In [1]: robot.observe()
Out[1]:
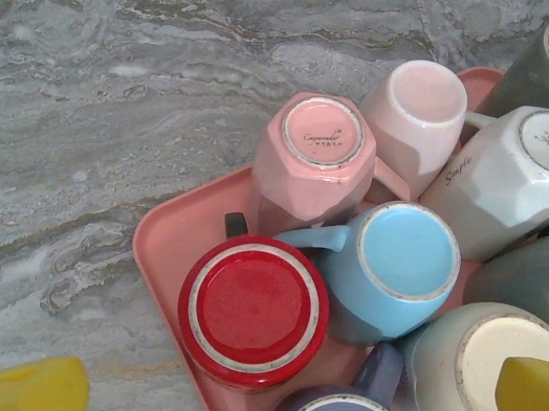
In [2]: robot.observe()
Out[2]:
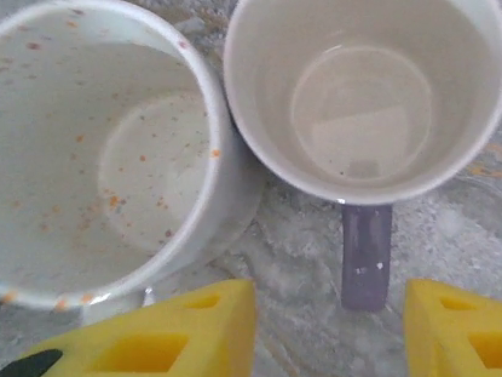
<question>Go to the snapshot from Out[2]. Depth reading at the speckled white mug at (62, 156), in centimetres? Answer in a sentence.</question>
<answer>The depth at the speckled white mug at (62, 156) is 19.2 cm.</answer>
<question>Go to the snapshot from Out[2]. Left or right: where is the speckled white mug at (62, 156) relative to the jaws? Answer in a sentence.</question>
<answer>The side of the gripper that the speckled white mug at (62, 156) is on is the left.</answer>
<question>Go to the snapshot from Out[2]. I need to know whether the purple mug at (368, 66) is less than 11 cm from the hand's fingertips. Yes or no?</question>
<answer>no</answer>
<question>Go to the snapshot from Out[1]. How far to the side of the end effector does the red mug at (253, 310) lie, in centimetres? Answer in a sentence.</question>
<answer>With respect to the gripper tips, the lateral displacement of the red mug at (253, 310) is 2.0 cm to the left.</answer>
